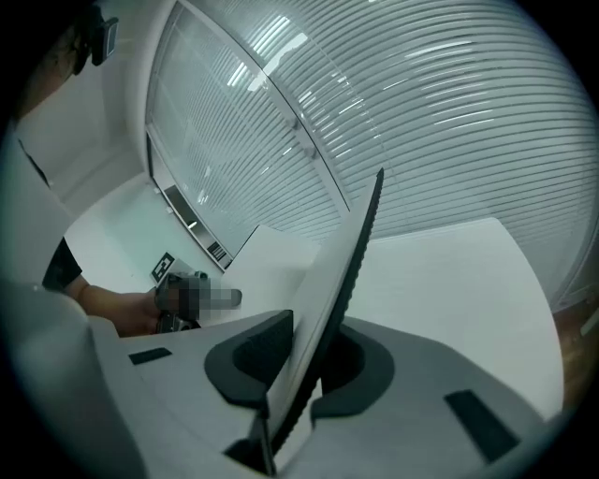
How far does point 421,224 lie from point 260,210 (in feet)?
2.216

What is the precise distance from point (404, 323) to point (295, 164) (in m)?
0.548

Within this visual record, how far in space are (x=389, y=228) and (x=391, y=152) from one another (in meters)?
0.245

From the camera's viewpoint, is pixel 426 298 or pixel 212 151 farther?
pixel 212 151

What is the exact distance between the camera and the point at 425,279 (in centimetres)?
25.4

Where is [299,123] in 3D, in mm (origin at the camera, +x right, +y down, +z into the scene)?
(-1, -358, 371)

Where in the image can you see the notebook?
(342, 272)

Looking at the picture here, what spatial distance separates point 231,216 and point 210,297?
75.4cm

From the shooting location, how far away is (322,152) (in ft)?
1.323

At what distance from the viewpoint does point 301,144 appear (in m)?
0.411

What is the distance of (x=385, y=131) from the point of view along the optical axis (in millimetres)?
292

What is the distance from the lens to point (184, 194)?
3.523ft

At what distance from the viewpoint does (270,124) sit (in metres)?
0.417

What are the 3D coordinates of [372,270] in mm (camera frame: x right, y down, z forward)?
(203, 94, 364)

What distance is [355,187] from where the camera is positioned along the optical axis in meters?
0.423

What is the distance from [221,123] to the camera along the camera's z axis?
1.624ft

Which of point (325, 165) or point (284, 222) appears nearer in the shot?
point (325, 165)

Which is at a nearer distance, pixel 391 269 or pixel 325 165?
pixel 391 269
